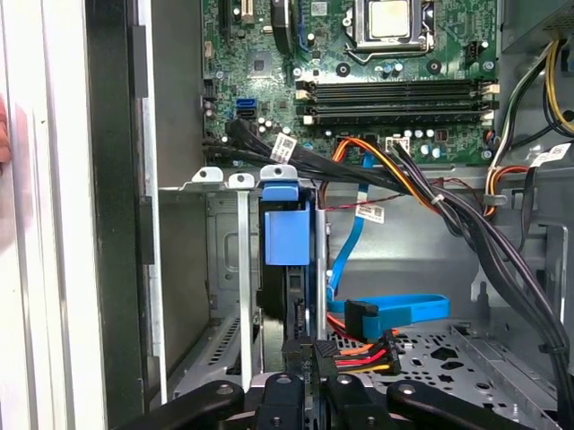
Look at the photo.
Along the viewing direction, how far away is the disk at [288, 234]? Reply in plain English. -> The camera depth at the disk at [288, 234] is 17.1cm.
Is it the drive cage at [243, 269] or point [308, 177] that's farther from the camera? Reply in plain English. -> For the drive cage at [243, 269] versus point [308, 177], the deeper object is point [308, 177].
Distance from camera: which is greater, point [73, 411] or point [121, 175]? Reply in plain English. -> In terms of distance to the camera, between point [73, 411] and point [121, 175] the larger belongs to point [73, 411].
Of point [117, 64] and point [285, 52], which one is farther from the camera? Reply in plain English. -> Comparing how far point [285, 52] and point [117, 64] are from the camera, the farther is point [285, 52].
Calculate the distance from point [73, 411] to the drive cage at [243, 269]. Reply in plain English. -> Measured point to point, point [73, 411] and the drive cage at [243, 269] are 31.9cm apart.
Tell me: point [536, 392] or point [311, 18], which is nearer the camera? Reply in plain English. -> Of point [536, 392] and point [311, 18], the one in front from the camera's view is point [536, 392].
